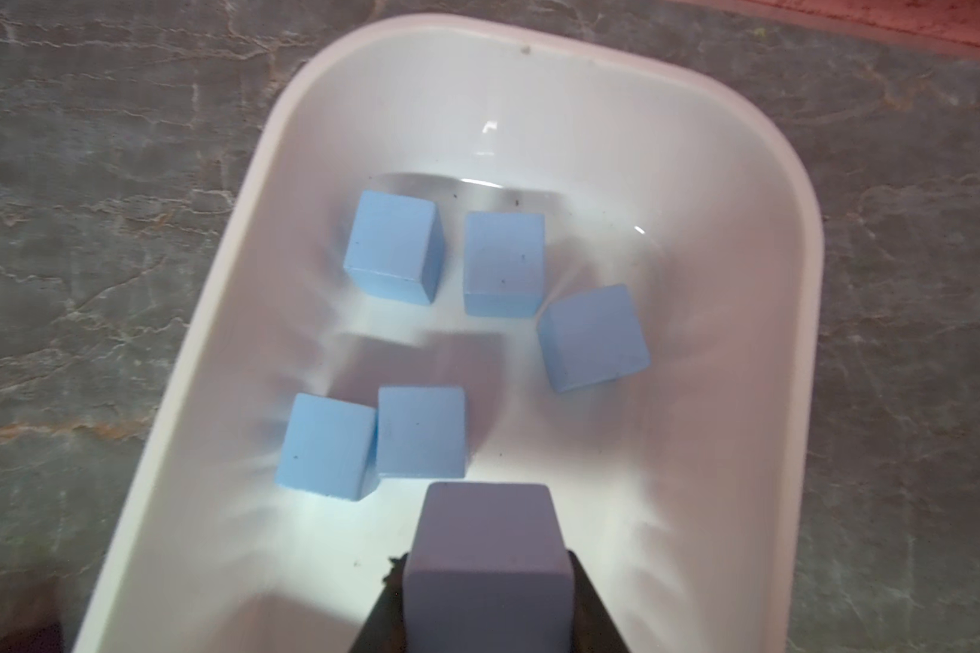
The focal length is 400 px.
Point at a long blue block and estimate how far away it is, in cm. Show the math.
Position in the image: (489, 576)
Edges: (403, 598), (573, 601)
Apparent size = sqrt((573 - 403)^2 + (601 - 598)^2) = 170 px
Actual size ≈ 3.0 cm
Depth = focal length * actual size / apparent size = 400 * 3.0 / 170 = 7.1 cm
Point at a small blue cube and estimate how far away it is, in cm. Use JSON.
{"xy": [393, 262], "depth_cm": 14.5}
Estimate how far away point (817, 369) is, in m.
0.17
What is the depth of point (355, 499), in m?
0.13
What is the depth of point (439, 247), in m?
0.16
